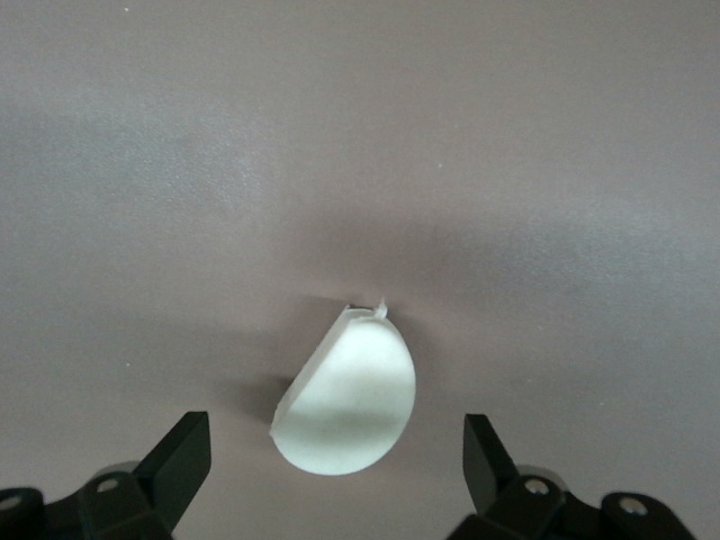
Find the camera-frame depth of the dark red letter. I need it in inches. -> No dark red letter in this image.
